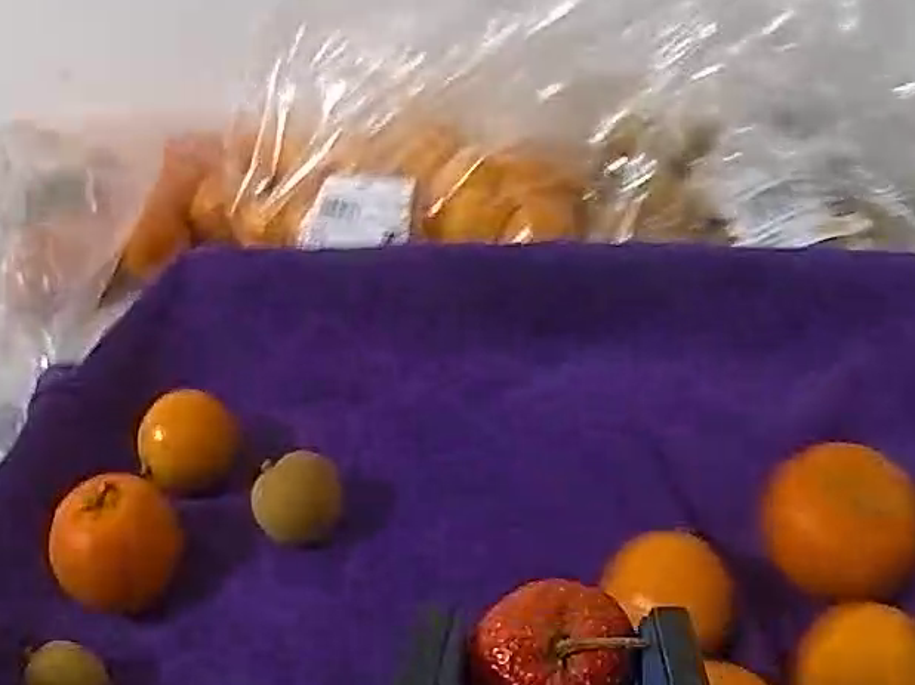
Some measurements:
First claim: the small brown fruit at (296,497) is not nearer the camera than the small red fruit at (548,660). Second claim: the small red fruit at (548,660) is not nearer the camera than the small brown fruit at (296,497). Which is accurate, the second claim or the first claim?
the first claim
Suppose someone insists the small red fruit at (548,660) is not closer to the camera than the small brown fruit at (296,497). Are they right or wrong?
wrong
Which sits closer to the frame's right border: the small red fruit at (548,660) or the small brown fruit at (296,497)?
the small red fruit
